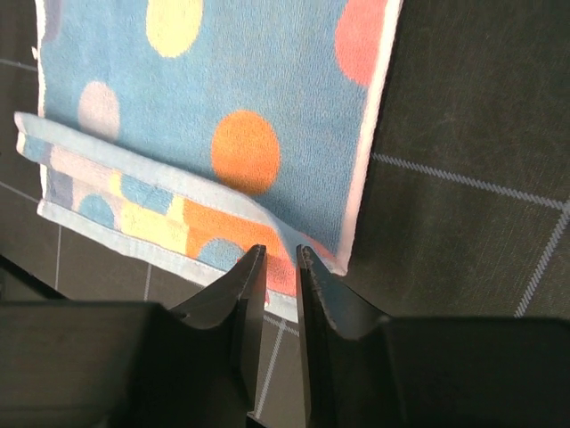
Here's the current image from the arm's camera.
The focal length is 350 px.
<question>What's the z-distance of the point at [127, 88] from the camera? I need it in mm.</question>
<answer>224 millimeters</answer>
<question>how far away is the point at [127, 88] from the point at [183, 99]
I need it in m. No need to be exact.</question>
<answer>0.05 meters</answer>
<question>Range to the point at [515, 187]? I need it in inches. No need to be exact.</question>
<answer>6 inches</answer>
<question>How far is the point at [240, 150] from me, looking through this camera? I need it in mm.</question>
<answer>191 millimeters</answer>
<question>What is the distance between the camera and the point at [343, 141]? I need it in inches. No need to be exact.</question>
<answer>7 inches</answer>
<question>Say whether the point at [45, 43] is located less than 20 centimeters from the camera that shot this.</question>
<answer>nope</answer>
